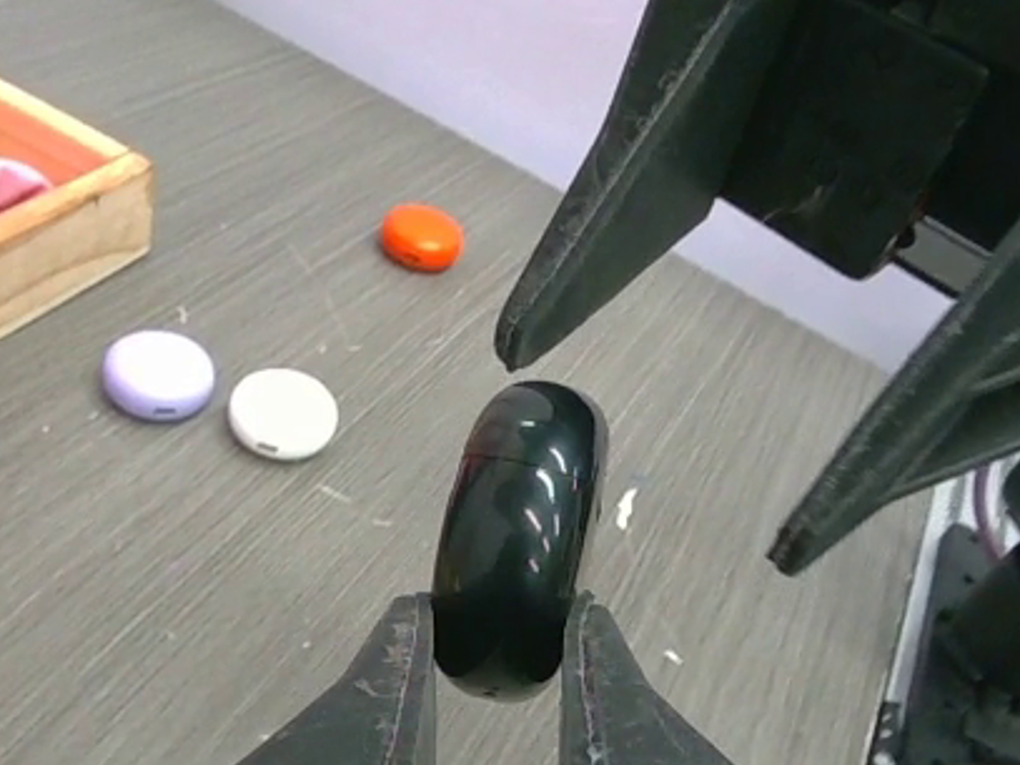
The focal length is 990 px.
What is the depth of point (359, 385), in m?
0.506
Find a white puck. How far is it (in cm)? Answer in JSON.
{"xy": [284, 412], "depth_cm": 45.1}
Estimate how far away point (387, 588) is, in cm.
42.0
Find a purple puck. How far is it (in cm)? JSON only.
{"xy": [156, 369], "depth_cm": 43.9}
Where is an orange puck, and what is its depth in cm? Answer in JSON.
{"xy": [422, 237], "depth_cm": 58.7}
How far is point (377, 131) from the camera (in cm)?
70.5
